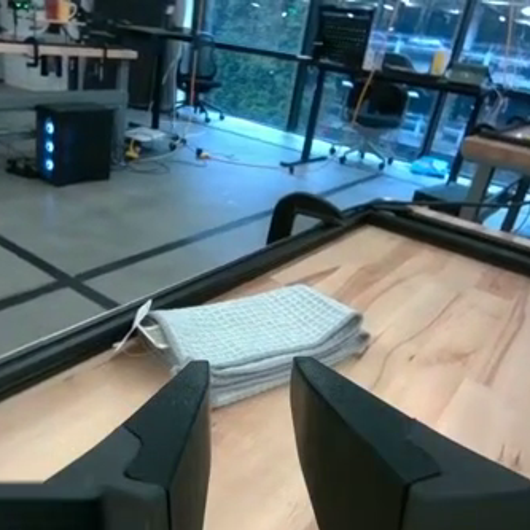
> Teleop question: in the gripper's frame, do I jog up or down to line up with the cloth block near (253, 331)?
down
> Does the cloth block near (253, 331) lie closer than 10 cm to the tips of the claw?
no
